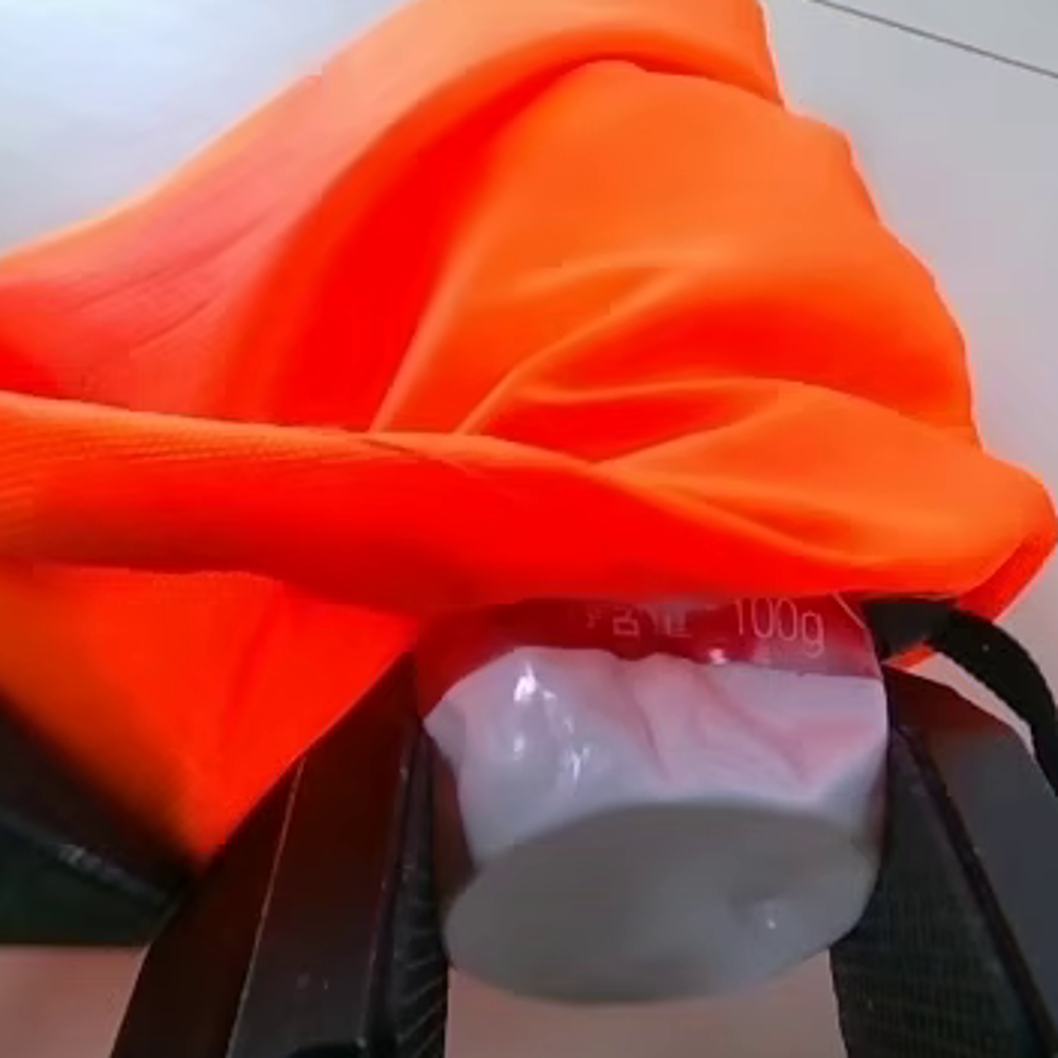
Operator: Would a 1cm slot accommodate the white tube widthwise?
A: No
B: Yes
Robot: A
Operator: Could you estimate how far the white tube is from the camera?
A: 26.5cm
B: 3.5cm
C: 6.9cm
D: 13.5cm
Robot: C
